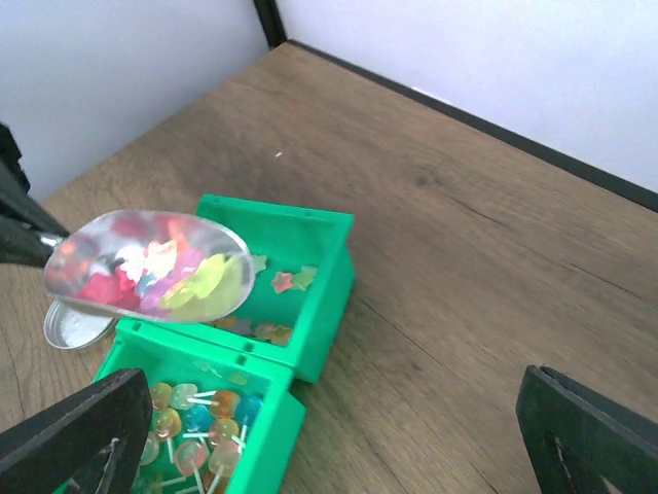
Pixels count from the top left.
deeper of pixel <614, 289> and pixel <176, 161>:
pixel <176, 161>
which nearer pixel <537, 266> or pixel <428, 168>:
pixel <537, 266>
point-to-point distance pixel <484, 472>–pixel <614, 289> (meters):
0.17
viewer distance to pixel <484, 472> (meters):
0.26
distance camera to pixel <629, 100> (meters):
0.32
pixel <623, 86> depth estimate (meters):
0.32
